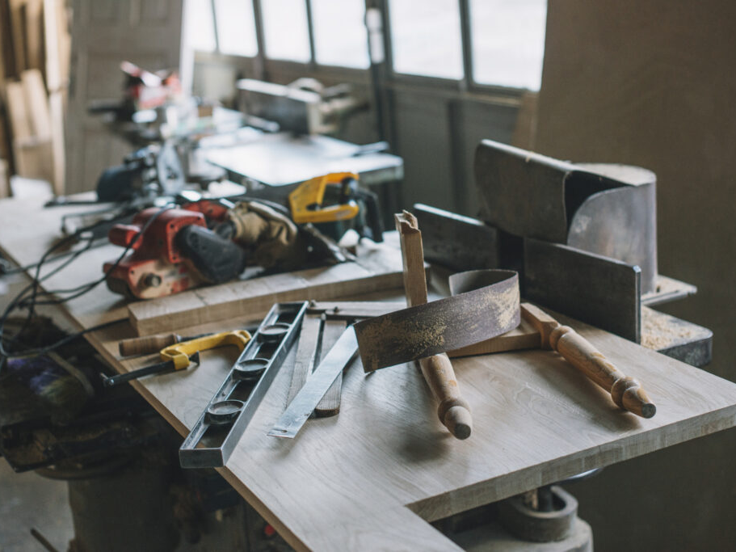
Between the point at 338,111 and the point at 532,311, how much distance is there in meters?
2.79

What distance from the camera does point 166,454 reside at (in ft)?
6.61

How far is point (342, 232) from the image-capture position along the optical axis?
6.65 feet

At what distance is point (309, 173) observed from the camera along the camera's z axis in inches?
128

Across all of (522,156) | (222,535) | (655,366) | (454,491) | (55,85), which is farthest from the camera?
(55,85)

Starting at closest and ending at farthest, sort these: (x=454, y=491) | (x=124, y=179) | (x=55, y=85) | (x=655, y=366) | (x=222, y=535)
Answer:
(x=454, y=491), (x=655, y=366), (x=222, y=535), (x=124, y=179), (x=55, y=85)

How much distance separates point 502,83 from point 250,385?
275cm

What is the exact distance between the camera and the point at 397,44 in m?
4.41

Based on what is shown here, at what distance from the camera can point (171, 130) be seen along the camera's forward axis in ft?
12.0

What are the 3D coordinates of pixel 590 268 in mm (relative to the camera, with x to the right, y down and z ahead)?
(417, -14, 1509)

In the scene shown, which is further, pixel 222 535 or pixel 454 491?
pixel 222 535

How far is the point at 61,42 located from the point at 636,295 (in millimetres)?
6460

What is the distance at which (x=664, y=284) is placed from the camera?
1.77 meters

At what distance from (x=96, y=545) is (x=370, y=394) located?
1.18 meters

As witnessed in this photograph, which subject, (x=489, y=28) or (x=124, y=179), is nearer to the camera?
(x=124, y=179)

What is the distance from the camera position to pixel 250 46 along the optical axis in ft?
20.6

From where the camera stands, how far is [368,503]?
3.33 feet

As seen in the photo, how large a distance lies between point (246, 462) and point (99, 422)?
0.78 m

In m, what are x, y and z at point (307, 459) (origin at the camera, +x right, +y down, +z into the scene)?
(-0.08, 0.26, 1.12)

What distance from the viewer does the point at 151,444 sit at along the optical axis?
6.40 ft

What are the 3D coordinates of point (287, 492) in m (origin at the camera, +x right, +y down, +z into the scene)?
(-0.11, 0.28, 1.05)

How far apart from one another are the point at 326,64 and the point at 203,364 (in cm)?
391

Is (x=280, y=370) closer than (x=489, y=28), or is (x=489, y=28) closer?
(x=280, y=370)
